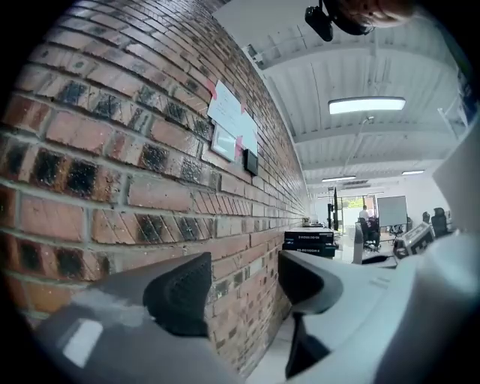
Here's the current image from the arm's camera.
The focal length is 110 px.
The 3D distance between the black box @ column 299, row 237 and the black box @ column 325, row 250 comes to 20.9 centimetres.
